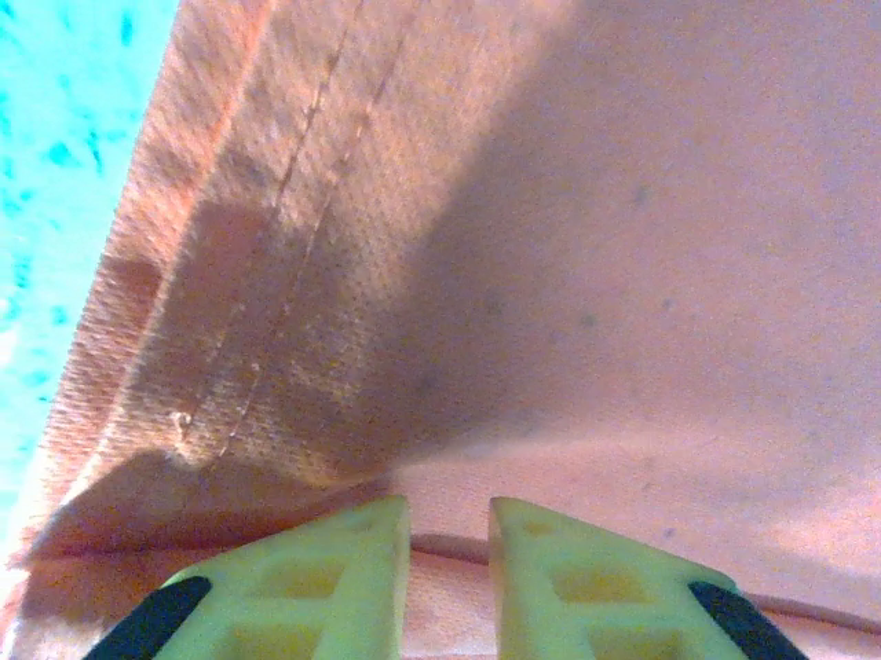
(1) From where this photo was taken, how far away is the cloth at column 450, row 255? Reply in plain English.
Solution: Estimated at 8.3cm.
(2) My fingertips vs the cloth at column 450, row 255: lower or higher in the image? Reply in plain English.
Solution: The fingertips are lower in the image.
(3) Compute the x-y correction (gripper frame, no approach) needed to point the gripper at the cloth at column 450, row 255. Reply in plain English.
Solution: 0.0cm right and 4.5cm up, roughly.
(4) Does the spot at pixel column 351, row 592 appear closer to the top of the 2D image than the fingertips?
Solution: No.
